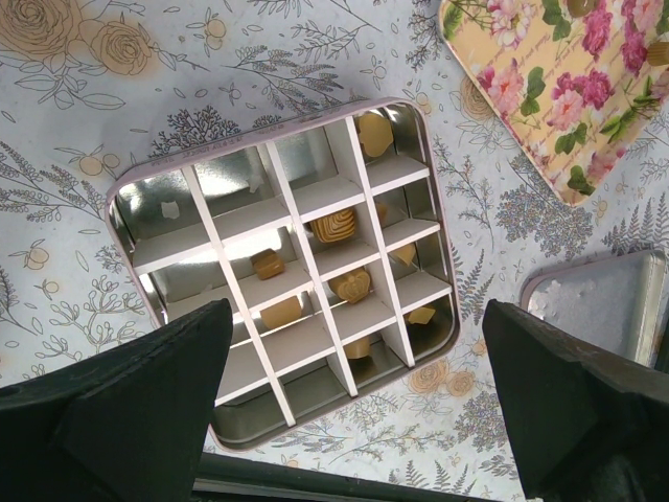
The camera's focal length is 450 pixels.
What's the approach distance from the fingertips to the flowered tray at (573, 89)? 25.6 cm
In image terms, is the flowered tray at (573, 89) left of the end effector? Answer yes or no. no
